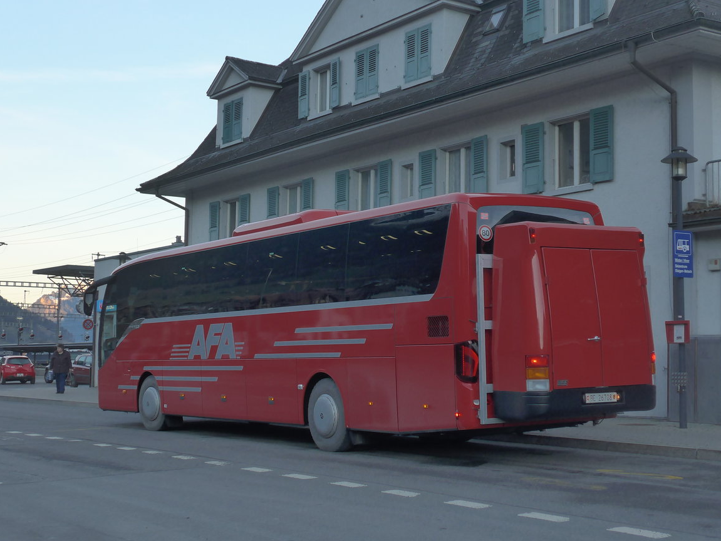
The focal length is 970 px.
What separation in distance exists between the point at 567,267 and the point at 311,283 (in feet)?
13.3

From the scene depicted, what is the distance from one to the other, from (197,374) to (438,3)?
11.8m

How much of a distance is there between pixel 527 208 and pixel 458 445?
423cm

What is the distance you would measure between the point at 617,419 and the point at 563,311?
7249mm

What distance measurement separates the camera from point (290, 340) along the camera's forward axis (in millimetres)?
14313

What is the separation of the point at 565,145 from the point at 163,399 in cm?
956

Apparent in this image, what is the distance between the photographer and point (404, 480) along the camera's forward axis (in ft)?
34.2

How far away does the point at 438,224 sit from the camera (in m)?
11.7

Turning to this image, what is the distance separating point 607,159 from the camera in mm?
18553

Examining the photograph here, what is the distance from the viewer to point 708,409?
16317 mm

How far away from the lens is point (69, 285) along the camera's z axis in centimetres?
6508

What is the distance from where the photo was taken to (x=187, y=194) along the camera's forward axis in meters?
33.6

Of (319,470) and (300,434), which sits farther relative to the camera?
(300,434)

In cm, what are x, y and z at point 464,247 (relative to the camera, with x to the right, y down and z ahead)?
(122, -26, 1135)

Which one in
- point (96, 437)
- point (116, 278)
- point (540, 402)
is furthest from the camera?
point (116, 278)

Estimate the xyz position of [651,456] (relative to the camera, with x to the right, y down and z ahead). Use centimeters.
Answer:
(377, 242, 1256)

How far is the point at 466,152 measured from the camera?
2237 centimetres

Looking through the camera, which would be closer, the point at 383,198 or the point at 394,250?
the point at 394,250

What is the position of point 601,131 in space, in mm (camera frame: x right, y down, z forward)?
(4666, -2690, 18691)

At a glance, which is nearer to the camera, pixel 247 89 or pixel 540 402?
pixel 540 402

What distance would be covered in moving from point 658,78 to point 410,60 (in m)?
8.28

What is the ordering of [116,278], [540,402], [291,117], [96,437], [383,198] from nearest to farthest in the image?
[540,402] → [96,437] → [116,278] → [383,198] → [291,117]

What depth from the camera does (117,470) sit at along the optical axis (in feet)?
37.8
